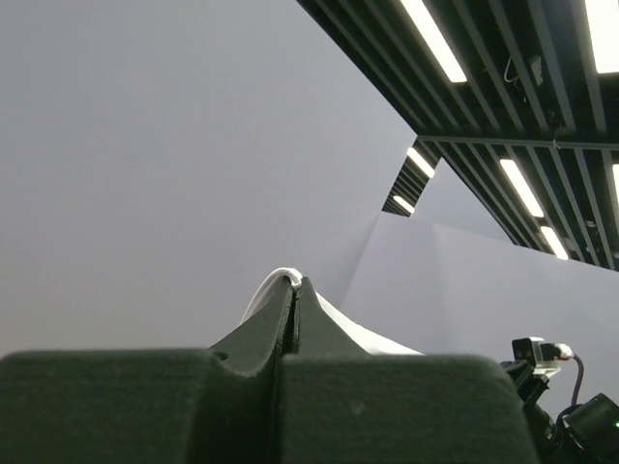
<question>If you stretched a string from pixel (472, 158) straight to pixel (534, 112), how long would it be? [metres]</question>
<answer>0.82 m.</answer>
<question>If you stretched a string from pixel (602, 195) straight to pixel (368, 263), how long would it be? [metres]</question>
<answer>2.70 m.</answer>
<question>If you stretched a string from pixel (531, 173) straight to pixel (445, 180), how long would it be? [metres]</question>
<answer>2.35 m.</answer>
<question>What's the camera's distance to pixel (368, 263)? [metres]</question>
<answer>1.18 m.</answer>
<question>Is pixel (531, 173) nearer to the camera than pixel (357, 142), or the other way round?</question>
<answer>Pixel (357, 142).</answer>
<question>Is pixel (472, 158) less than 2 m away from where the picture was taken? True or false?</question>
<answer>False.</answer>
